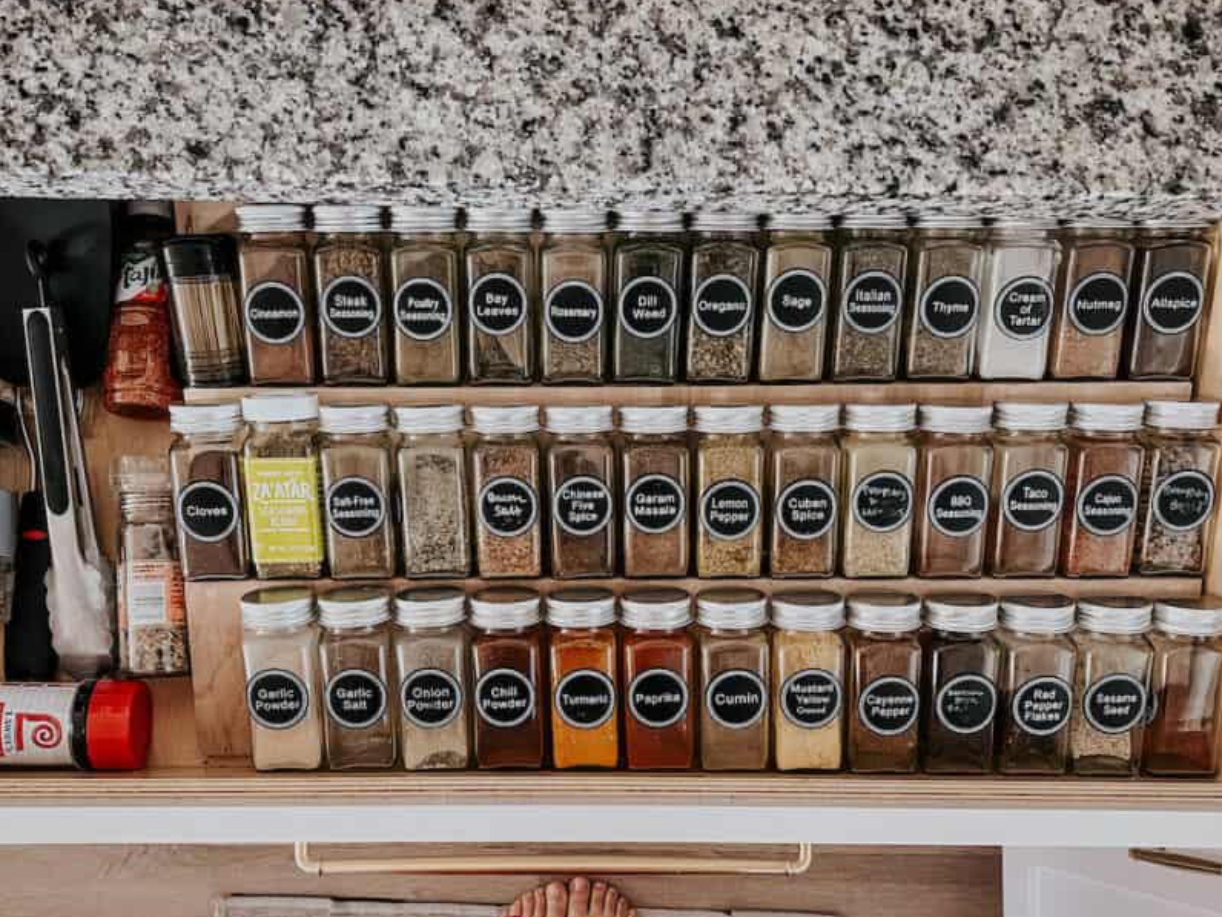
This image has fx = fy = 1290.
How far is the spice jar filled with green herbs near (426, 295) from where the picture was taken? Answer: 0.703 metres
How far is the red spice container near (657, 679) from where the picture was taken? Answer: 0.706 metres
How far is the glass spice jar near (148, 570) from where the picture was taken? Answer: 0.743 metres
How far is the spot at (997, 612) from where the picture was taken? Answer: 0.704 metres
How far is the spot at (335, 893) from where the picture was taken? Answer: 1.025 metres
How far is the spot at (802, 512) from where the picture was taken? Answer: 0.708 metres
